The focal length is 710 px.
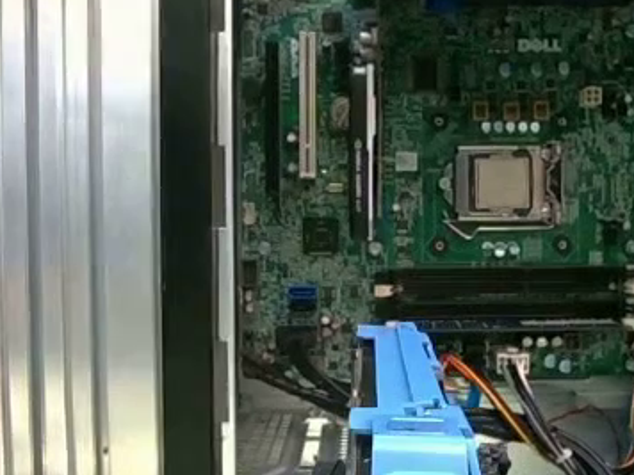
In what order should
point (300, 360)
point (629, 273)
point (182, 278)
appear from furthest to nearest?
point (629, 273), point (300, 360), point (182, 278)

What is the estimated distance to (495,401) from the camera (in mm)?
376

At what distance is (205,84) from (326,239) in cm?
16.9

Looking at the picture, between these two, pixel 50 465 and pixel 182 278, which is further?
pixel 50 465

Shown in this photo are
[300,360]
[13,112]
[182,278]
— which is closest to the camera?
[182,278]

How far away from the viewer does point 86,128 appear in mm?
450

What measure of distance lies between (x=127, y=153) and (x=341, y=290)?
159 millimetres

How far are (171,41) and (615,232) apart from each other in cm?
28.2

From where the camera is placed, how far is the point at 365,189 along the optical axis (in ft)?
1.16

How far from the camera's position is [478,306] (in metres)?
0.42

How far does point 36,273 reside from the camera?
457 millimetres

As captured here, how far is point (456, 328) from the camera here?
41.0 centimetres

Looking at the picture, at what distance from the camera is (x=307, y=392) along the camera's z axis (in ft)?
1.23

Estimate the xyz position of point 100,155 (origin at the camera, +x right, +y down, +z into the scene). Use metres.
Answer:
(-0.135, -0.052, 0.451)

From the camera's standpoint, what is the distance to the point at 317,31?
1.382 feet

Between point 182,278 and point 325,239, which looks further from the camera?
point 325,239

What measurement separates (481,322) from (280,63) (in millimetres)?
195

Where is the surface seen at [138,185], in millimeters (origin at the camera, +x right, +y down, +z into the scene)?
(-111, -33, 449)

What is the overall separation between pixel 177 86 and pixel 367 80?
11.6 cm

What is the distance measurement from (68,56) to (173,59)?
0.21 metres

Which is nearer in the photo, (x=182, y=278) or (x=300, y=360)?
(x=182, y=278)

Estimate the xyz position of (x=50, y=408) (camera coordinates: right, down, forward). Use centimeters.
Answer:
(-16.8, 10.8, 45.9)

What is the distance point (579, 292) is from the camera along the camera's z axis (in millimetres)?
416
